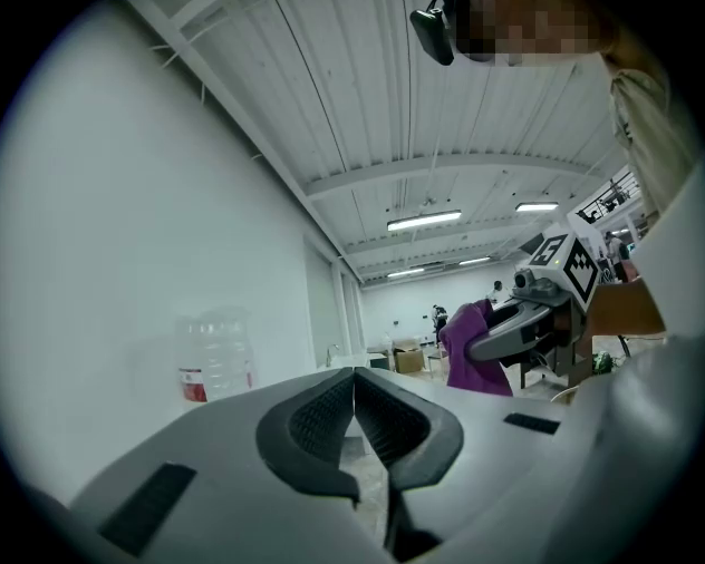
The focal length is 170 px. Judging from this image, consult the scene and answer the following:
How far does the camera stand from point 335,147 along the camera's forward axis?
58.51 inches

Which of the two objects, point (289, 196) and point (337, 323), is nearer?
point (289, 196)

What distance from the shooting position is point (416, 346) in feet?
12.586

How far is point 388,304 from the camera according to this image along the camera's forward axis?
5.022m

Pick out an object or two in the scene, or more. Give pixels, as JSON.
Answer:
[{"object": "clear bottle", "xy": [219, 357]}]

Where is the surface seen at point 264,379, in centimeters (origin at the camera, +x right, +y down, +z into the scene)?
(-58.6, 65.6, 95.9)

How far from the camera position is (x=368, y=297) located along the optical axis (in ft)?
16.913

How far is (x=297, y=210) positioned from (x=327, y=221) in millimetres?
739

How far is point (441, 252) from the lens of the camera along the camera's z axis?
182.87 inches

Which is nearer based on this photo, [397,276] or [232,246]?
[232,246]

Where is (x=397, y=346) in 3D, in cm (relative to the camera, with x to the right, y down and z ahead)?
(114.6, 163.2, 403.5)

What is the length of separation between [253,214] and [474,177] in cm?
301.4

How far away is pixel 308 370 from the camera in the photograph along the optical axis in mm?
1558

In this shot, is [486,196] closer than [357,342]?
Yes

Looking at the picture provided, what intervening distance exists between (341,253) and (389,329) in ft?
9.025

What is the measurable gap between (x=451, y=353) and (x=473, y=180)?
122.31 inches

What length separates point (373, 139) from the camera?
4.744 feet

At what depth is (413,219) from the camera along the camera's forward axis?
98.19 inches
